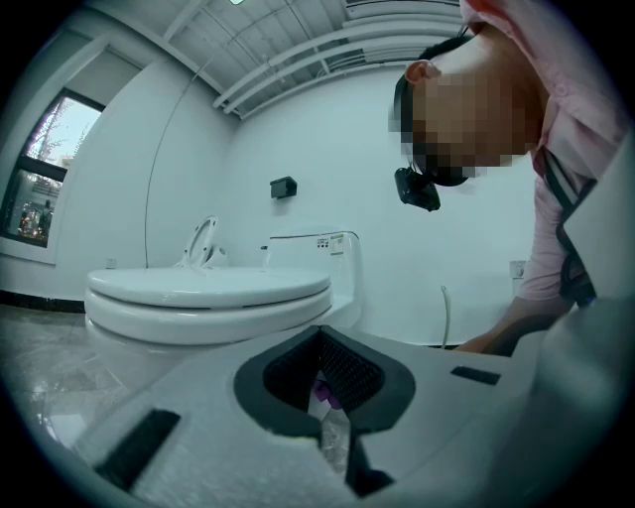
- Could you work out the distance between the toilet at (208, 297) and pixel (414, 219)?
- 34 inches
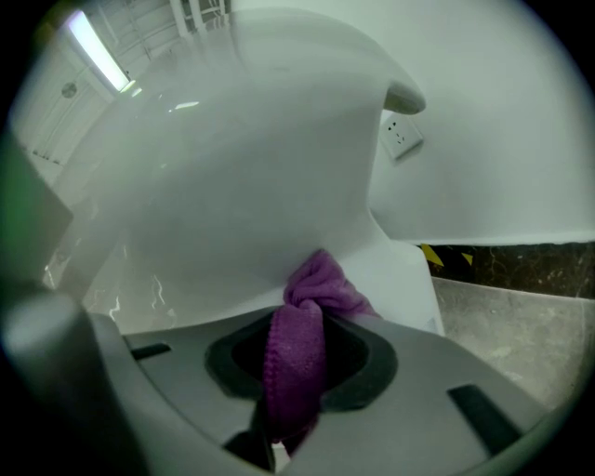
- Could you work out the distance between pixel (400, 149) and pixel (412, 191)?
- 4 inches
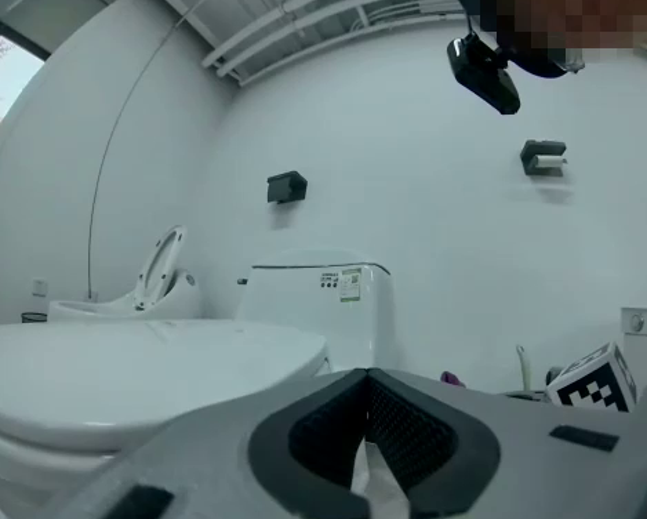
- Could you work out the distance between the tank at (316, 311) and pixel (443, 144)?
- 33 inches
